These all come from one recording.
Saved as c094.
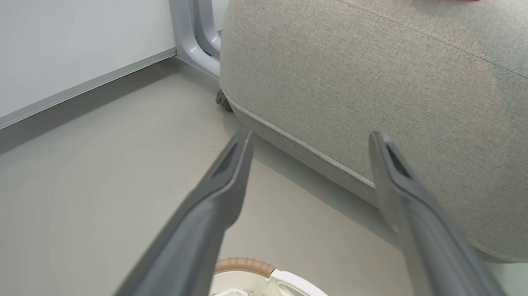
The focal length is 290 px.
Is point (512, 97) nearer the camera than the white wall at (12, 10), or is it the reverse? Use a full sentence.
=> Of point (512, 97) and the white wall at (12, 10), nearest the camera position is point (512, 97).
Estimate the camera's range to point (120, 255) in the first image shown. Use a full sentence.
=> The distance from the camera to point (120, 255) in the first image shown is 0.43 meters.
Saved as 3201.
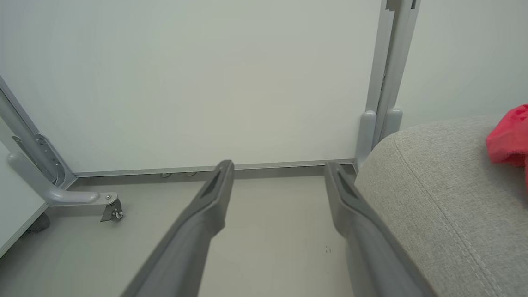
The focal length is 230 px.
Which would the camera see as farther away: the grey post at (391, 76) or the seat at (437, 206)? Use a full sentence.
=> Between the grey post at (391, 76) and the seat at (437, 206), the object deeper in the scene is the grey post.
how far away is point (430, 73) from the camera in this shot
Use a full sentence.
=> In this image, the depth of point (430, 73) is roughly 0.52 meters.
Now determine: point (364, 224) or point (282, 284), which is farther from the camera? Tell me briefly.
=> For point (364, 224) versus point (282, 284), the deeper object is point (282, 284).
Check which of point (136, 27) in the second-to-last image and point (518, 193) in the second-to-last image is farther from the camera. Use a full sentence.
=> Between point (136, 27) in the second-to-last image and point (518, 193) in the second-to-last image, the greater distance from the camera belongs to point (136, 27) in the second-to-last image.
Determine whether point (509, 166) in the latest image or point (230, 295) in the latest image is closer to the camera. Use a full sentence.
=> Out of point (509, 166) in the latest image and point (230, 295) in the latest image, closest to the camera is point (509, 166) in the latest image.
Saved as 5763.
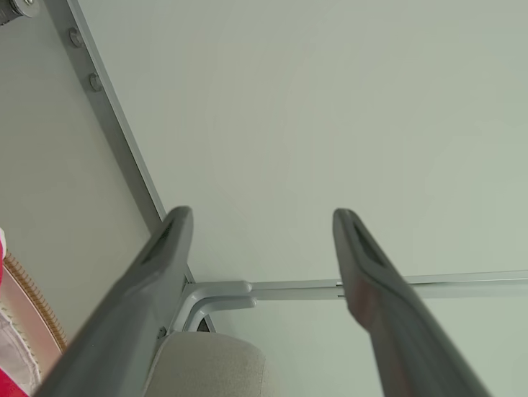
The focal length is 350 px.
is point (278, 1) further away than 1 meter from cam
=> no
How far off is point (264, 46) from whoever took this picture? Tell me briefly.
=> Along the camera's viewing axis, point (264, 46) is 0.60 meters out.
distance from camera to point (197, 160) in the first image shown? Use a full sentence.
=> The z-distance from the camera to point (197, 160) in the first image shown is 0.56 meters.
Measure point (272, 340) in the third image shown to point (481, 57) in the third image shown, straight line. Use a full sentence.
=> The straight-line distance between point (272, 340) in the third image shown and point (481, 57) in the third image shown is 0.89 meters.
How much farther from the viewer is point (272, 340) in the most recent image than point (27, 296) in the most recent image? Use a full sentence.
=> The depth gap between point (27, 296) in the most recent image and the farther point (272, 340) in the most recent image is 0.68 meters.
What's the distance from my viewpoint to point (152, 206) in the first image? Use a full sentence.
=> Relative to the camera, point (152, 206) in the first image sits at a depth of 0.49 meters.
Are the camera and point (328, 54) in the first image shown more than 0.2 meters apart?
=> yes
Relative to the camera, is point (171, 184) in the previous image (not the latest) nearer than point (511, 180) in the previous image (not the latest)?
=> no
